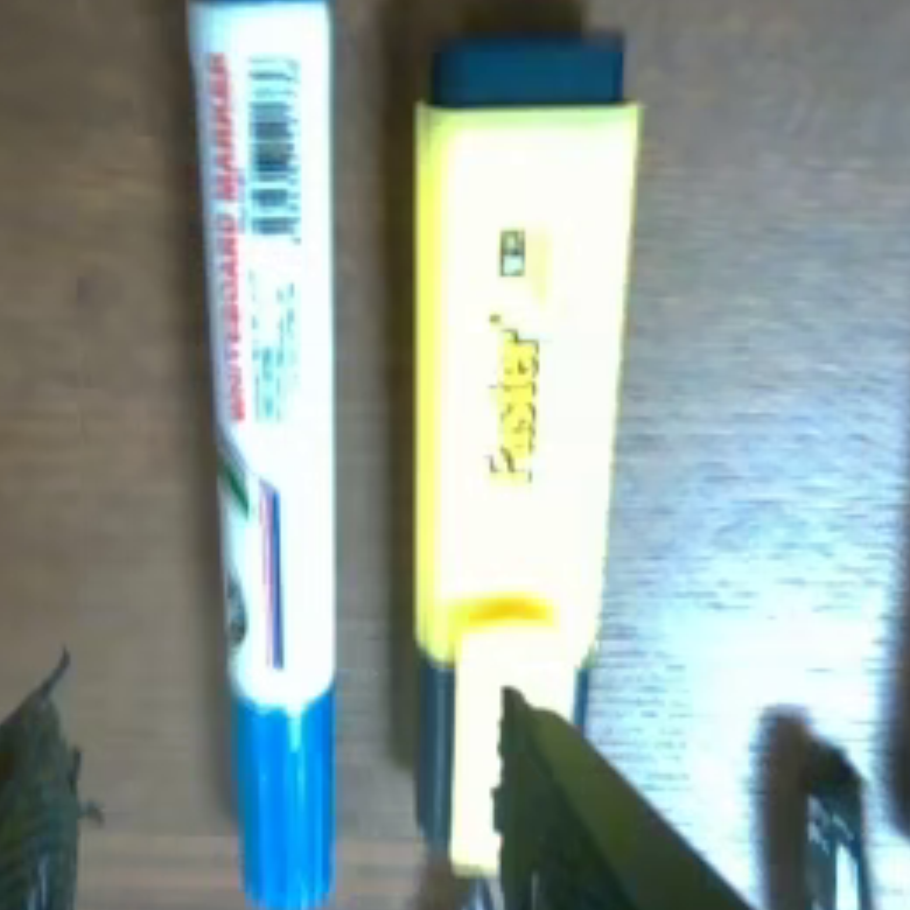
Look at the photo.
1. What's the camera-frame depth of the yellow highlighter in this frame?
Maybe 5.1 inches.
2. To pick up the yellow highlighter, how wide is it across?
It's about 1.0 inches across.
